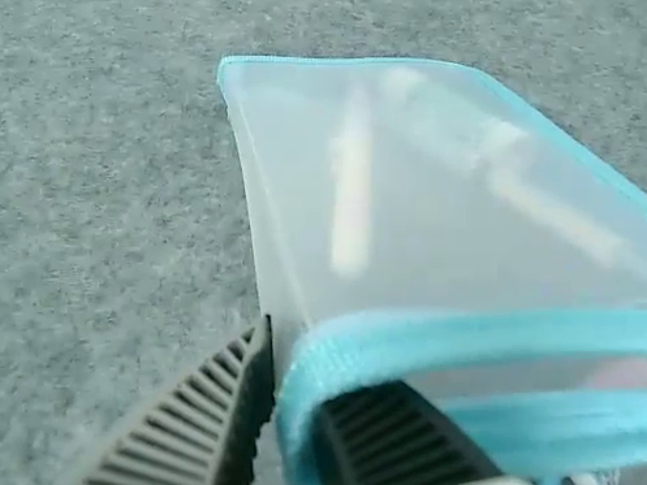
> Which one is more in the foreground, pixel (314, 38) or pixel (182, 337)?
1. pixel (314, 38)
2. pixel (182, 337)
2.
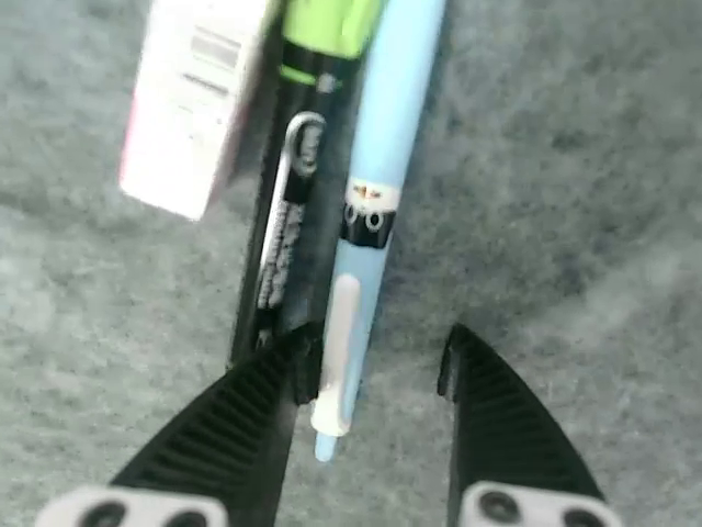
> Which one is more in the foreground, pixel (291, 483) or the white eraser @ (199, 99)?
1. pixel (291, 483)
2. the white eraser @ (199, 99)
2.
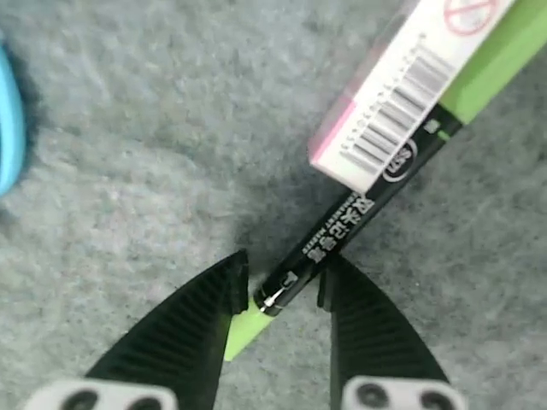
> Which one is more in the foreground, pixel (41, 172) or the white box @ (402, 85)?
1. the white box @ (402, 85)
2. pixel (41, 172)
1.
